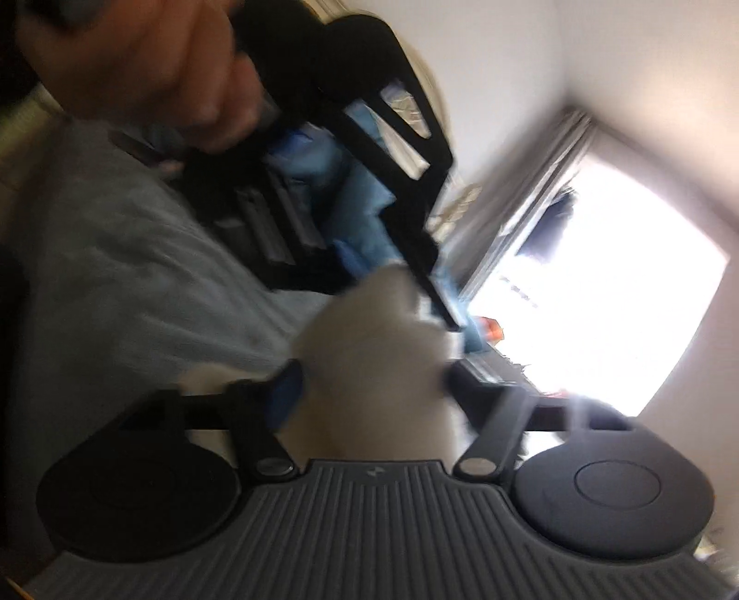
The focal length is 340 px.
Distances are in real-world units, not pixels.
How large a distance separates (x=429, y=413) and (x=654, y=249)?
319.4 centimetres

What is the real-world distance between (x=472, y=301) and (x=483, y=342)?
784 millimetres

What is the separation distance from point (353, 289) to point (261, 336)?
225 millimetres

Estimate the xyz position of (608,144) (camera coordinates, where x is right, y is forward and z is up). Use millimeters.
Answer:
(2046, 2316, 1261)

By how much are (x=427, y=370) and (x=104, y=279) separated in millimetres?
261

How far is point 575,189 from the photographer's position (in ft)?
8.652

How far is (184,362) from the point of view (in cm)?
22.3

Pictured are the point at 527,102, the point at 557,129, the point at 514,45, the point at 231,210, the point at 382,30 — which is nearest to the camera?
the point at 382,30

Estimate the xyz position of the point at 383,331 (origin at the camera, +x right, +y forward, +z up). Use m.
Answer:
(0.003, 0.139, -0.017)

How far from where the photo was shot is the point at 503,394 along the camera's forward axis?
8.8cm

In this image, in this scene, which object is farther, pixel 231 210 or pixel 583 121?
pixel 583 121

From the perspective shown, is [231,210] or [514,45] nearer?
[231,210]

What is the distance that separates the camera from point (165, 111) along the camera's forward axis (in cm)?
9.1

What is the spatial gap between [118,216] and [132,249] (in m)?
0.063

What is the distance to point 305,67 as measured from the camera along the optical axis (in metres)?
0.116

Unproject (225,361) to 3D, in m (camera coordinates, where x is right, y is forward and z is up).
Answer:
(-0.123, 0.261, -0.060)

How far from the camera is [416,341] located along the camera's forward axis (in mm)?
138

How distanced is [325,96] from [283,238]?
70 millimetres

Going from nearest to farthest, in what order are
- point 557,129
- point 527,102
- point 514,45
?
1. point 514,45
2. point 527,102
3. point 557,129

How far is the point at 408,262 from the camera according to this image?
5.82 inches

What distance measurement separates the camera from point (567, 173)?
232.6 cm

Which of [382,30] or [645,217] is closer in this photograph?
[382,30]

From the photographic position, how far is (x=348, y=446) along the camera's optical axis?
0.134m
